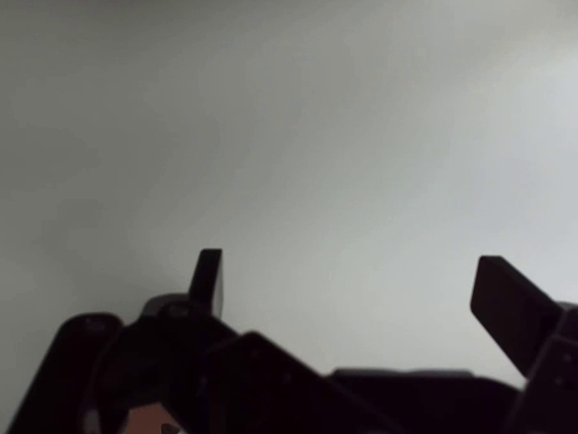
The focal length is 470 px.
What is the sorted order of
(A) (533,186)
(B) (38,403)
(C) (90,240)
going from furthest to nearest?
1. (C) (90,240)
2. (A) (533,186)
3. (B) (38,403)

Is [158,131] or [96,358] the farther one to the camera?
[158,131]

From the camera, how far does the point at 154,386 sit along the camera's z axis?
11.4 cm

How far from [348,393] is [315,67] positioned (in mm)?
446

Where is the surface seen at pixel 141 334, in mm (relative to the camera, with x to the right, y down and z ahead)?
(-36, 28, 111)

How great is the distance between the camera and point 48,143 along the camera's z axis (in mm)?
524

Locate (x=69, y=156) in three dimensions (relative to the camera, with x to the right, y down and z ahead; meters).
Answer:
(-0.254, -0.071, 0.528)

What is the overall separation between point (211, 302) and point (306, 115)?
399mm

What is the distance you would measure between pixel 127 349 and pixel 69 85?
1.567 ft

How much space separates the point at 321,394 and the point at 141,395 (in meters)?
0.06

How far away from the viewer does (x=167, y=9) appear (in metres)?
0.47

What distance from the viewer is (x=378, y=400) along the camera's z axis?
0.09 metres

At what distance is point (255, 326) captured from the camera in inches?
23.12

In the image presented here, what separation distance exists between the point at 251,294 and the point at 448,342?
24.7 cm

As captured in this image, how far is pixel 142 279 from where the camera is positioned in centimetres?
57.6

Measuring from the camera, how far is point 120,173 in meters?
0.53

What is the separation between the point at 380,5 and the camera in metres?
0.47

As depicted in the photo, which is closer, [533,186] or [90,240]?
[533,186]

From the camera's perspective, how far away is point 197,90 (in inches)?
19.60

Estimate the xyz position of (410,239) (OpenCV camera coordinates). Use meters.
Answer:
(0.138, 0.026, 0.542)

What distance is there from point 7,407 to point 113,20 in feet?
1.82

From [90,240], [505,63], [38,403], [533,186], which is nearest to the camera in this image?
[38,403]

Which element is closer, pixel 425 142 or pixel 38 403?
pixel 38 403
